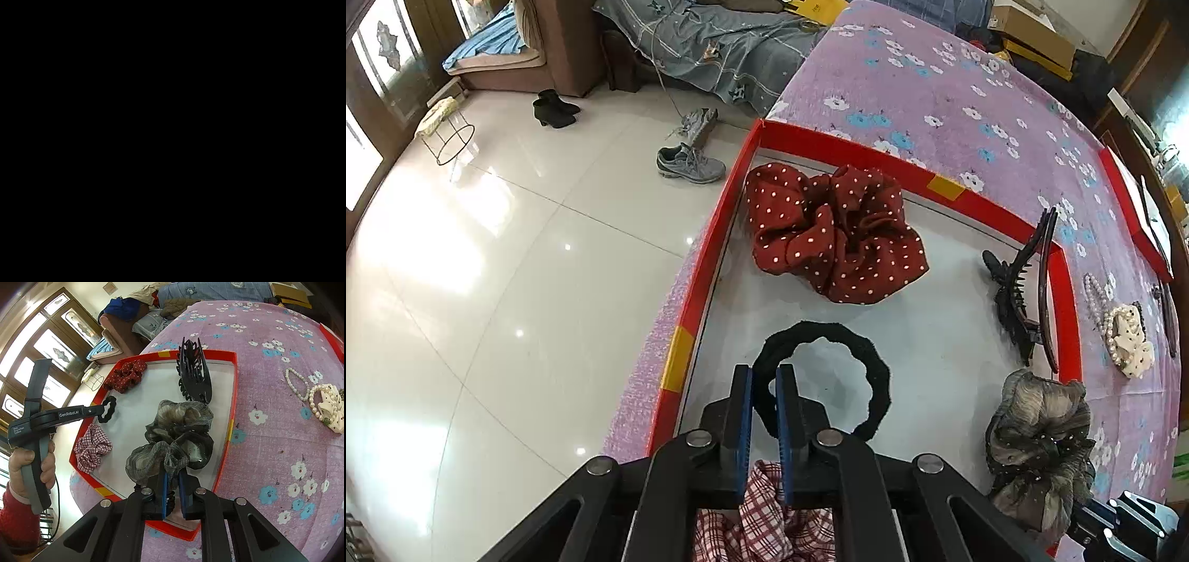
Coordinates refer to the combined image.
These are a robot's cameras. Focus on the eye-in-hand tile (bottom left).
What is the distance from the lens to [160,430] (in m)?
0.14

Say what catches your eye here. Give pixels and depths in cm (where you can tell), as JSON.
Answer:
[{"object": "black hair tie", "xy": [107, 409]}, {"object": "red polka-dot scrunchie", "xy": [125, 377], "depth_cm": 23.0}, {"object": "red-rimmed tray", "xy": [233, 359], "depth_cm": 17.3}, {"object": "cream pearl-trimmed scrunchie", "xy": [329, 411]}, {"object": "grey-black gauzy scrunchie", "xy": [178, 433], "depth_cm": 12.6}, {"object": "checked scrunchie", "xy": [92, 448], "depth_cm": 18.3}]

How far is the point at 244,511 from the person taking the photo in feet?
0.18

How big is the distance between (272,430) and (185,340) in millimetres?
276

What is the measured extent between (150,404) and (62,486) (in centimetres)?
239.7

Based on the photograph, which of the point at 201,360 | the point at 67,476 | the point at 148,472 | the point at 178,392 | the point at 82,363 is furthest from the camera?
the point at 82,363

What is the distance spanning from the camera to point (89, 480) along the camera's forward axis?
0.18 m

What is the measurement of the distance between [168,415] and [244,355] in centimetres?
19.8

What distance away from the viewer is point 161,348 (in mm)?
287

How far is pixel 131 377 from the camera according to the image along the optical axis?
0.21m

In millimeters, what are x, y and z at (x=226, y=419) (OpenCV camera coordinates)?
(72, -14, 159)

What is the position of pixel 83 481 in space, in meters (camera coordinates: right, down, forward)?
(-0.178, 0.104, 0.214)

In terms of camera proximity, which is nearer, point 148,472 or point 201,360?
point 148,472

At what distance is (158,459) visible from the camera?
4.38 inches

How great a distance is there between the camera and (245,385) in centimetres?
17.0

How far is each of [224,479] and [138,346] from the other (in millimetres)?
1905

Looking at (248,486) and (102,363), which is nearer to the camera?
(248,486)

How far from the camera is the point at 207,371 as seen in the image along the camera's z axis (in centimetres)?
17.1
